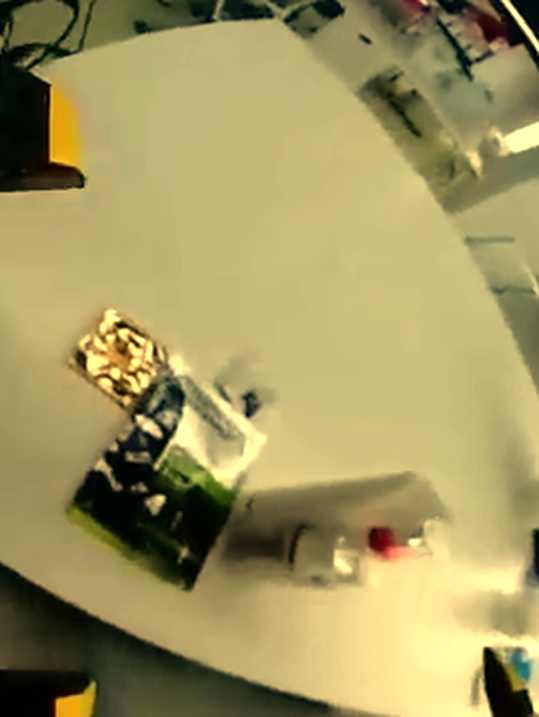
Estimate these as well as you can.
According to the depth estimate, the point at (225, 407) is thirty-seven centimetres from the camera.
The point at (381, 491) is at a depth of twenty-three centimetres.
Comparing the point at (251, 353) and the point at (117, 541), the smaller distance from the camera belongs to the point at (117, 541).
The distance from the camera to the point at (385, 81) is three hundred fifty-eight centimetres.
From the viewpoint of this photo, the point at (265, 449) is thirty-nine centimetres away.
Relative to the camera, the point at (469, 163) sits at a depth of two hundred seven centimetres.
